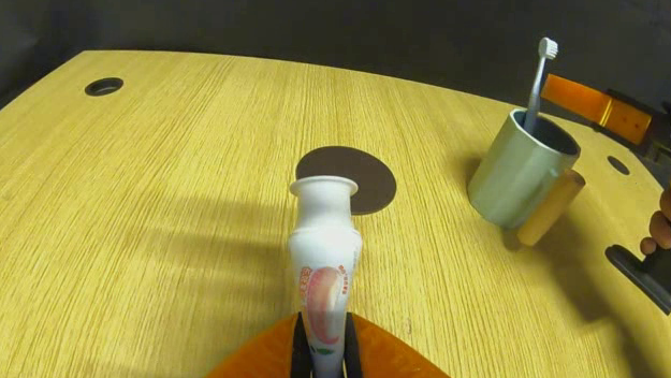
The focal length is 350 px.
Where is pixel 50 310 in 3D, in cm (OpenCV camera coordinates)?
(-20.0, 10.1, 16.5)

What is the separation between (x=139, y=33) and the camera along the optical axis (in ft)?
1.524

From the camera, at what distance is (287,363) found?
0.344ft

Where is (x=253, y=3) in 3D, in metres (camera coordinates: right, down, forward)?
(-0.124, -0.322, 0.446)

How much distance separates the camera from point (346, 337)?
0.415 ft

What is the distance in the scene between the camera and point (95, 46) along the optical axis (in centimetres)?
46.8

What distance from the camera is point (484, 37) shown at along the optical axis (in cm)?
49.2

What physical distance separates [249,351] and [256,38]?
526mm

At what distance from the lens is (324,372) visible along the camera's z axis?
0.107 metres

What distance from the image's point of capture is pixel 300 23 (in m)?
0.477

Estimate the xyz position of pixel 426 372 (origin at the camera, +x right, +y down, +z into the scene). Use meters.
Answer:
(0.031, 0.071, 0.099)

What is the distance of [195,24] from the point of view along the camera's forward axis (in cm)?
46.5

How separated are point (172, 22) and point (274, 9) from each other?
175mm

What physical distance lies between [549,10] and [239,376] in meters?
0.674

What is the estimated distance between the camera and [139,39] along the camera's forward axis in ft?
1.555

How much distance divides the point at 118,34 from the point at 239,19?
0.763ft
